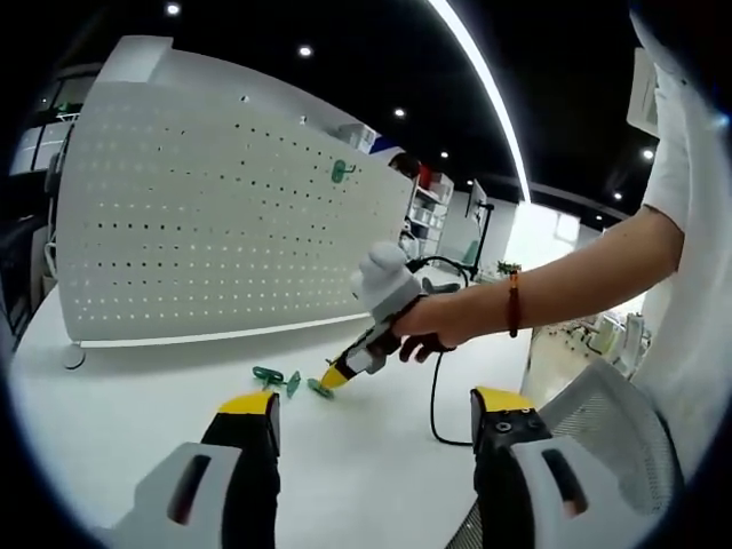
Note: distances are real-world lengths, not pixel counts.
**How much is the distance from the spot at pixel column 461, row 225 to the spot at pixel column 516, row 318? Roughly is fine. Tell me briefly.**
Estimated: 5.09 metres.

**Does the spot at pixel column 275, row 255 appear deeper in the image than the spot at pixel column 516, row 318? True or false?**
True.

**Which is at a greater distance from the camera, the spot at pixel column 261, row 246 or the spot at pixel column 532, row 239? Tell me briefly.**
I'd go with the spot at pixel column 532, row 239.

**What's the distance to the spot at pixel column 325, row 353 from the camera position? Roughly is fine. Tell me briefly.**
Around 0.41 metres.

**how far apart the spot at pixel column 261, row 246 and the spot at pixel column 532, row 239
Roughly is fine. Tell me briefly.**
About 5.65 metres, straight-line.

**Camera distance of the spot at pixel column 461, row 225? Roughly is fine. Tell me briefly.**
Roughly 4.83 metres from the viewpoint.

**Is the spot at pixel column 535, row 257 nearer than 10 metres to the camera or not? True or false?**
True.

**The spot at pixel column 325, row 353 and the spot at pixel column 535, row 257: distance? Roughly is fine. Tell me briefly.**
Best guess: 5.52 metres.

